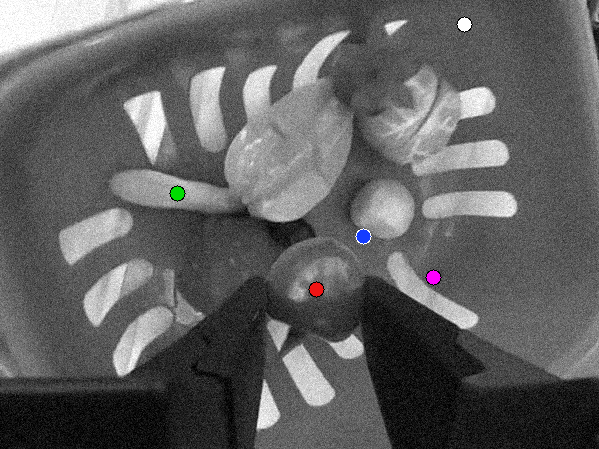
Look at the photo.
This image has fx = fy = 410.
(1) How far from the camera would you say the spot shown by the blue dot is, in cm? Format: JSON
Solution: {"answer_cm": 23.7}
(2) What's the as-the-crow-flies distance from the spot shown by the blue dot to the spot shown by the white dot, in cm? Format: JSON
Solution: {"answer_cm": 11.7}
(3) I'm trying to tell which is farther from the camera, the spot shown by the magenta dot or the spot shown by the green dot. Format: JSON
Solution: {"answer": "spot shown by the magenta dot"}
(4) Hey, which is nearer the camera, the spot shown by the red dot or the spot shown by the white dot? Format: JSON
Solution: {"answer": "spot shown by the red dot"}
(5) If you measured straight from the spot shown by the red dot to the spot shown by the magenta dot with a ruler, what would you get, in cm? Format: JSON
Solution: {"answer_cm": 16.3}
